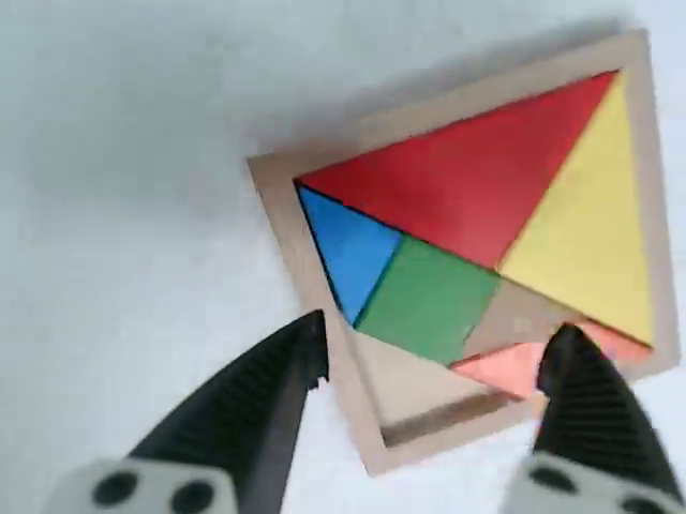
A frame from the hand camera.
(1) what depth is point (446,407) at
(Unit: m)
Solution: Around 0.169 m.
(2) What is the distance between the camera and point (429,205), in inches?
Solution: 5.4 in or so.
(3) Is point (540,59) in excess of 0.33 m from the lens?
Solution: no
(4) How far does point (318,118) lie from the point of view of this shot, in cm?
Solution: Somewhere near 13.6 cm.
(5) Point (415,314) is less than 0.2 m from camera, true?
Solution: yes
